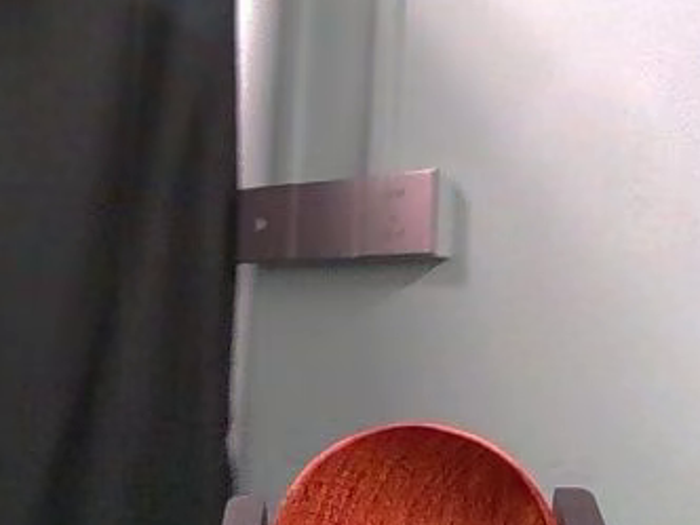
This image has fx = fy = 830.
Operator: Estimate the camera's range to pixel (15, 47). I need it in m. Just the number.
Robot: 0.815
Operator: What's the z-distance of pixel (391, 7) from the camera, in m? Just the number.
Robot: 0.875
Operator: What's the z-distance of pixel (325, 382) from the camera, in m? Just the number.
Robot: 0.893
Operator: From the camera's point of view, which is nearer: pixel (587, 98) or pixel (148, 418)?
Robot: pixel (587, 98)
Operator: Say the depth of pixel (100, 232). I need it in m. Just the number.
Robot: 0.862
